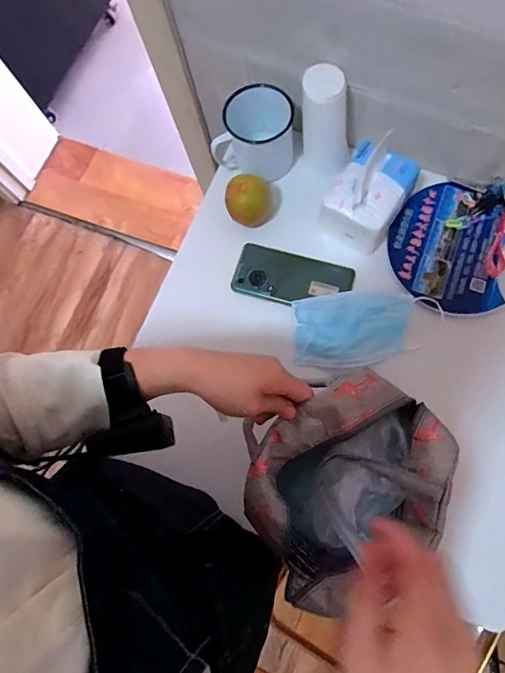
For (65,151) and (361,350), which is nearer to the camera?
(361,350)

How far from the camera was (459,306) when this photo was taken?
56.8 cm

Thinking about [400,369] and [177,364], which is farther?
[400,369]

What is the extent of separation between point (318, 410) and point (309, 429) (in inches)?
0.85

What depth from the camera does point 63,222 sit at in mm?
1537

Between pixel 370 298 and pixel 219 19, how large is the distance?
41.6 centimetres

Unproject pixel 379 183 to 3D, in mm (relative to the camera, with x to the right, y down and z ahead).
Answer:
(171, -198, 552)

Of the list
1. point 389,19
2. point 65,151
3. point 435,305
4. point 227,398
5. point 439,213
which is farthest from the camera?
point 65,151

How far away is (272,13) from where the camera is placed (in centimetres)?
54.6

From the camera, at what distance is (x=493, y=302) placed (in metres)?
0.561

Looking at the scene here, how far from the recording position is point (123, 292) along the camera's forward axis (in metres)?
1.471

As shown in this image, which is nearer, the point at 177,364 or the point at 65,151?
the point at 177,364

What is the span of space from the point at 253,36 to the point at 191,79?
15.4cm

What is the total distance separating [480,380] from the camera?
0.553 metres

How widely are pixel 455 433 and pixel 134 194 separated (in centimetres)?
136.9

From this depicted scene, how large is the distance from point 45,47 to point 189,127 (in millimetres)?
932

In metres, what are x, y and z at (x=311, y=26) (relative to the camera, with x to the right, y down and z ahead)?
(0.075, -0.367, 0.531)

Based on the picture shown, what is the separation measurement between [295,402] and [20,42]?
58.78 inches

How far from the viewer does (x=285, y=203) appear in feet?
2.162

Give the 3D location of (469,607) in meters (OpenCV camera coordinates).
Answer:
(0.270, 0.336, 0.468)

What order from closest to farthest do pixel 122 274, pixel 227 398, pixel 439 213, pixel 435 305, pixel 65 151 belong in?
pixel 227 398, pixel 435 305, pixel 439 213, pixel 122 274, pixel 65 151

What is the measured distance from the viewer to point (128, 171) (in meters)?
1.557

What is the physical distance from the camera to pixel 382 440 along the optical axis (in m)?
0.392
